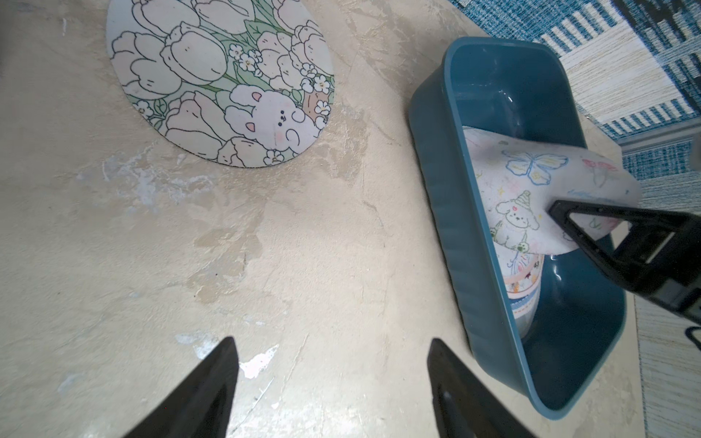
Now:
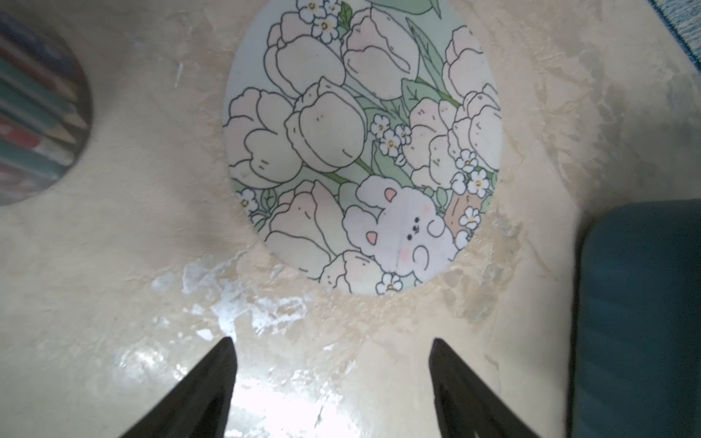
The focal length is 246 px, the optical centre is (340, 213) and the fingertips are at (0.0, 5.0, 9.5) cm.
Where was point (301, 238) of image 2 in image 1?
[194, 131]
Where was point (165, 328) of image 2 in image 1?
[96, 210]
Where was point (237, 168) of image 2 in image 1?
[129, 87]
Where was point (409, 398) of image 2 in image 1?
[314, 238]
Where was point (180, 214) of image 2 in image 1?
[89, 124]
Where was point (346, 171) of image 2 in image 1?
[218, 83]
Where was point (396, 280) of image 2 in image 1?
[278, 154]
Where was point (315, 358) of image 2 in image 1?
[230, 218]
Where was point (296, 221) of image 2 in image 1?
[187, 120]
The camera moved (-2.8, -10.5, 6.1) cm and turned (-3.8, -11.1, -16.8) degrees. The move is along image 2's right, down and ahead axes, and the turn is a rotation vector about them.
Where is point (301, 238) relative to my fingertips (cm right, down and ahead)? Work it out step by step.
Same point in image 1: (194, 131)
Lens distortion: small
With the camera's turn undone = (194, 131) rotated by (3.8, 11.1, 16.8) degrees = (278, 90)
Parallax in y = 90 - 238 = -148 px
Pixels from centre = 90 - 213 = -123 px
Depth = (focal length * move down - pixels from centre * move ahead) / parallax = (246 * (-10.5) - (-123) * 6.1) / (-148) = (-2583 - (-750.3)) / (-148) = -1832.7 / (-148) = 12.4 cm
Right of the camera = (x - centre x) * depth / focal length = (301 - 340) * 12.4 / 246 = -2.0 cm
Down from the camera = (y - centre y) * depth / focal length = (238 - 213) * 12.4 / 246 = 1.3 cm
Offset = (right, down, depth) - fingertips = (-2.0, 1.3, 12.4) - (0.0, 5.0, 9.5) = (-2.0, -3.7, 2.9) cm
Between the fingers? no
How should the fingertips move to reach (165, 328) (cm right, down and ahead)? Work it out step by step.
Same point in image 1: (96, 210)
Lens distortion: small
With the camera's turn undone = (96, 210) rotated by (3.8, 11.1, 16.8) degrees = (185, 141)
Parallax in y = 141 - 328 = -187 px
Pixels from centre = 141 - 213 = -72 px
Depth = (focal length * move down - pixels from centre * move ahead) / parallax = (246 * (-10.5) - (-72) * 6.1) / (-187) = (-2583 - (-439.2)) / (-187) = -2143.8 / (-187) = 11.5 cm
Right of the camera: about -8.2 cm
Down from the camera: about 5.0 cm
Offset = (right, down, depth) - fingertips = (-8.2, 5.0, 11.5) - (0.0, 5.0, 9.5) = (-8.2, 0.0, 2.0) cm
Between the fingers? no
